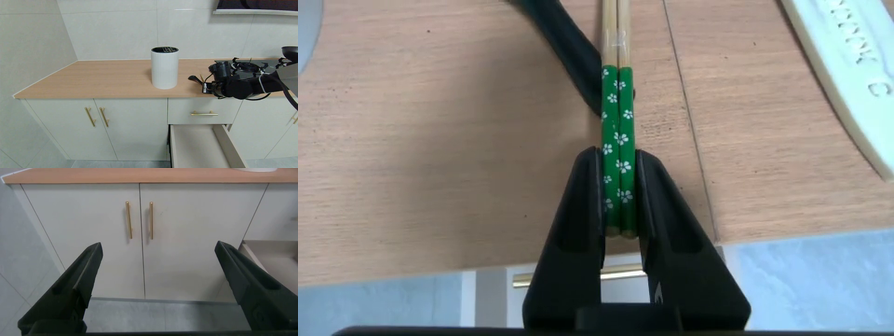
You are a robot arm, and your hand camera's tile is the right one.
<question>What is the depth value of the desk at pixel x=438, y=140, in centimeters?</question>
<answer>16.8</answer>
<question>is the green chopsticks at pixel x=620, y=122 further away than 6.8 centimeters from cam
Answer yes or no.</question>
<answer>Yes</answer>
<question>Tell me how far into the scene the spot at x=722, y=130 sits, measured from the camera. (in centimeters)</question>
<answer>16.6</answer>
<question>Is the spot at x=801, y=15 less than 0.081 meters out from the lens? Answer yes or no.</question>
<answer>No</answer>
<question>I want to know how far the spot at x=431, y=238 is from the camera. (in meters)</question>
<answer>0.151</answer>
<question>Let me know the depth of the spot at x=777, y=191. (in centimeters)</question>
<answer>15.5</answer>
